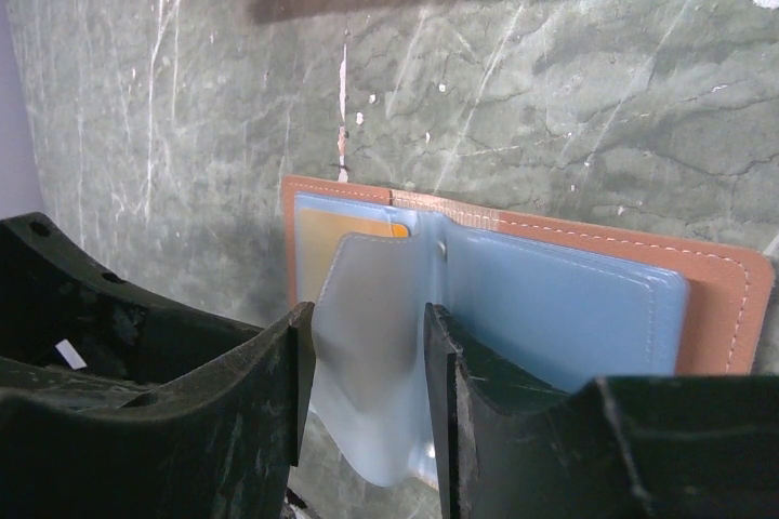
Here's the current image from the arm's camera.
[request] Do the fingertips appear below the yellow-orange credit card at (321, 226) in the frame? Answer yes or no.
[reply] Yes
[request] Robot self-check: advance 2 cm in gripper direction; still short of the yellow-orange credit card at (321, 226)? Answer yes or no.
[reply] Yes
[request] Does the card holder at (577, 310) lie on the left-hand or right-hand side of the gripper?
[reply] Right
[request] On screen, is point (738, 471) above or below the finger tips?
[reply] Below
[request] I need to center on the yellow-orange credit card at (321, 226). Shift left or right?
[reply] Left
